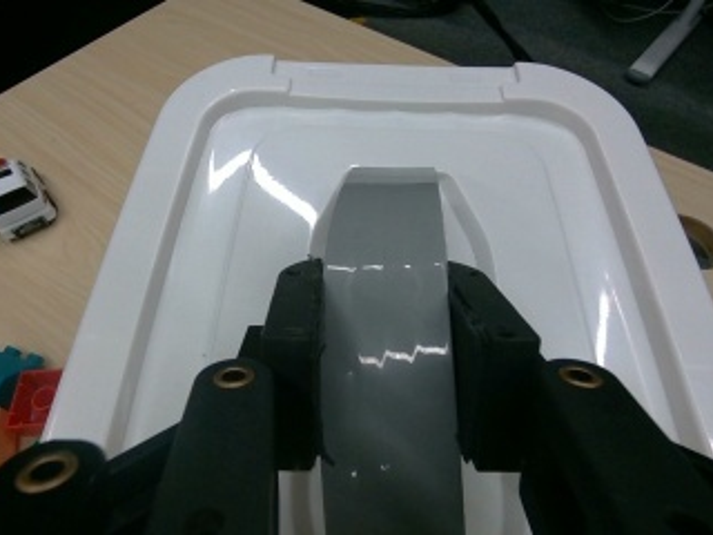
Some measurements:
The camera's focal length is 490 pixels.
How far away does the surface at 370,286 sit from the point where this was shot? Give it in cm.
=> Roughly 9.6cm.
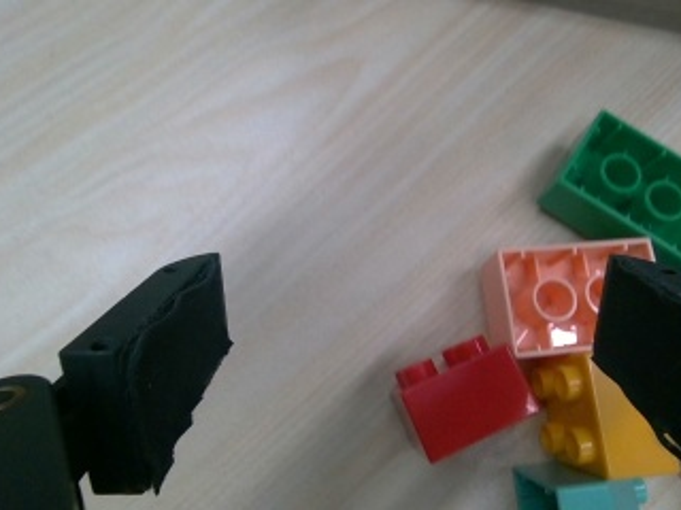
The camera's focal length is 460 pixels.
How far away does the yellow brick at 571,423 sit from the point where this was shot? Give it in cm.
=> Roughly 12.5cm.
